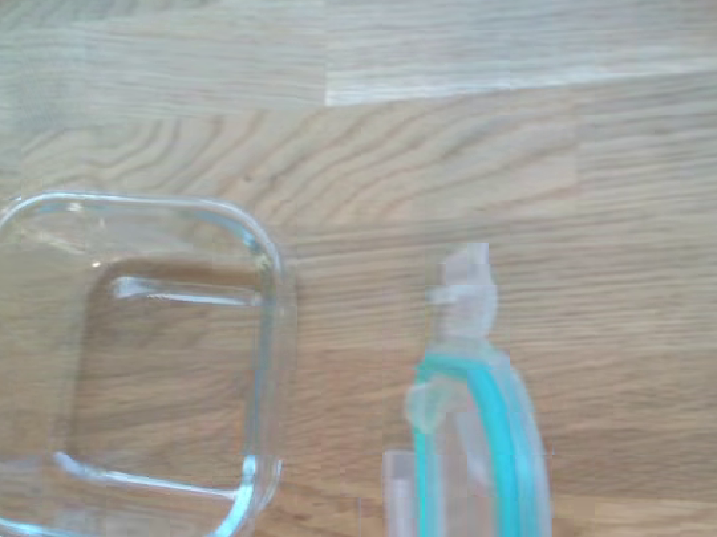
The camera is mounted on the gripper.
**Depth estimate for pixel (491, 55), please. A rough figure will do.**
315 mm

**Check whether the distance from the camera to pixel (554, 223) exceeds 200 mm.**
yes

**Determine whether pixel (209, 227) is positioned at a distance of less than 800 mm from the camera.**
yes

**Compare the depth of pixel (283, 5) and pixel (713, 472). Which is farther?**
pixel (283, 5)

**Distance, pixel (428, 515) to pixel (209, 227)? A rough figure will do.**
147 mm

**Depth estimate for pixel (428, 515), please. A rough figure will do.**
291 mm

**Estimate how far from the lens pixel (371, 499) is. A rough figure will do.**
302 mm

